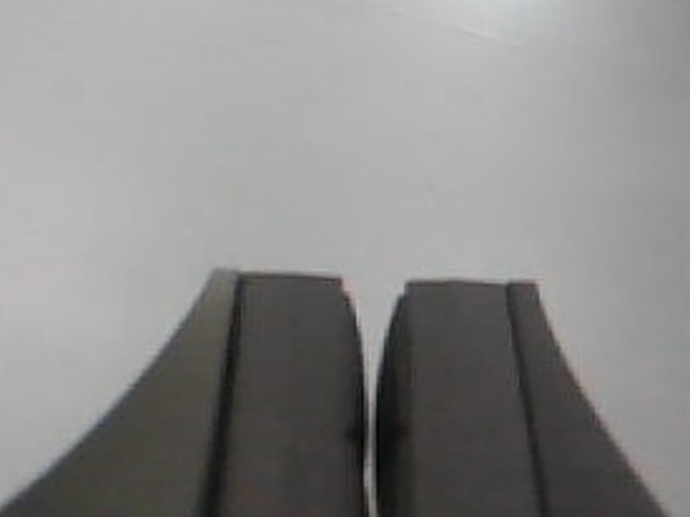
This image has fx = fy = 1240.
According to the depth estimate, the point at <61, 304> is one hundred thirty-three centimetres from the camera.
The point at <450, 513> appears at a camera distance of ten centimetres.
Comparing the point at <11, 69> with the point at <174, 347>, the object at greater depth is the point at <11, 69>.
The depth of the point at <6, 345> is one hundred twenty-eight centimetres.
